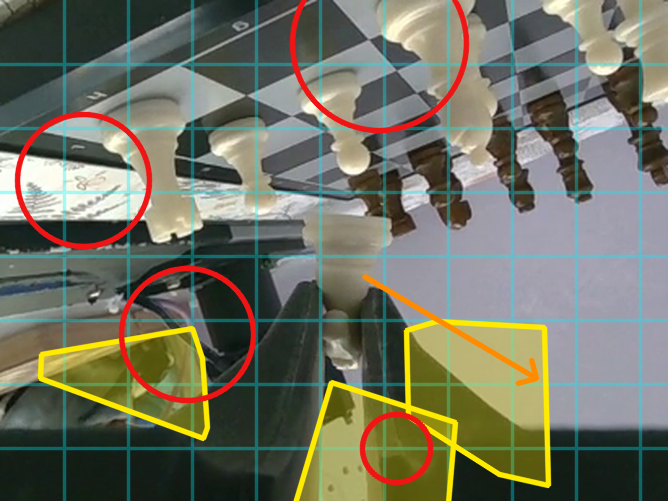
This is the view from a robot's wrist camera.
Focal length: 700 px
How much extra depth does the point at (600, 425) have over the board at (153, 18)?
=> 66.2 centimetres
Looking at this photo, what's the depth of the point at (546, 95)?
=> 29.8 centimetres
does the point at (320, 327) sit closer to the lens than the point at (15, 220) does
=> yes
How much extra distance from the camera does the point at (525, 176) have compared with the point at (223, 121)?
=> 16.6 centimetres
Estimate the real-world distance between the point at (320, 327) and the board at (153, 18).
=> 6.0 centimetres
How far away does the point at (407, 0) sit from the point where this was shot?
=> 13.0 centimetres
